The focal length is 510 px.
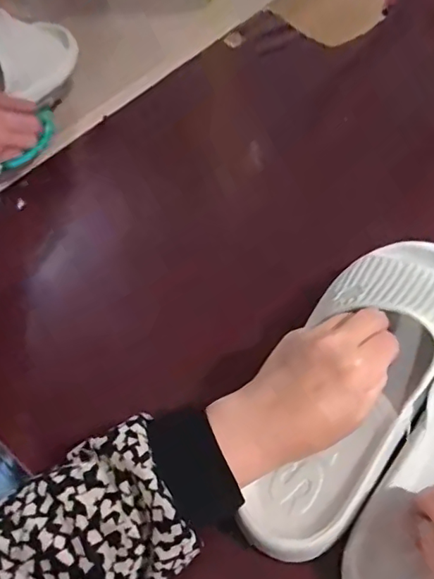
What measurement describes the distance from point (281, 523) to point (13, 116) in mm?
444

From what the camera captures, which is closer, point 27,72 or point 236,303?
point 27,72

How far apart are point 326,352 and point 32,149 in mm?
401

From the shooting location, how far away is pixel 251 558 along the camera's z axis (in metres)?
0.517

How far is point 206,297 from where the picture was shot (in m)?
0.720

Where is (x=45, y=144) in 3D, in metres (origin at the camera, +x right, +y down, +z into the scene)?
(-0.178, -0.150, 0.569)

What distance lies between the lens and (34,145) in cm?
55.6

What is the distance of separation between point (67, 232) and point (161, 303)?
172 mm

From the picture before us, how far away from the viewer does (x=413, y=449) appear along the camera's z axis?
0.325 metres

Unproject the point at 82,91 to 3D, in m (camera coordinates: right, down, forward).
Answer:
(-0.151, -0.223, 0.620)

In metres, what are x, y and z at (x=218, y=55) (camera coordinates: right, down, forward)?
(0.005, -0.292, 0.672)

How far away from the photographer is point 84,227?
586mm

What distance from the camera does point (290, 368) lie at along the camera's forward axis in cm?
31.1

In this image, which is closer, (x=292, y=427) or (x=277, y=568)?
(x=292, y=427)

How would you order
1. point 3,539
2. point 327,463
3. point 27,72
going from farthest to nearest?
point 27,72
point 327,463
point 3,539

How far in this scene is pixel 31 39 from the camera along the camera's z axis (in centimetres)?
62.7

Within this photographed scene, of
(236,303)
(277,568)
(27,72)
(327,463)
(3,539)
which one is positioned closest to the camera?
(3,539)

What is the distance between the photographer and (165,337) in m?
0.728

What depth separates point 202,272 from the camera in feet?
2.300

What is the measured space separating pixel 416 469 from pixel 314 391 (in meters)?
0.095

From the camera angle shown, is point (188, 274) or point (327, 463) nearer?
point (327, 463)

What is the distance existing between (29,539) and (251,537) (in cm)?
13.1

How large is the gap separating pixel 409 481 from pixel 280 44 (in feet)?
1.854
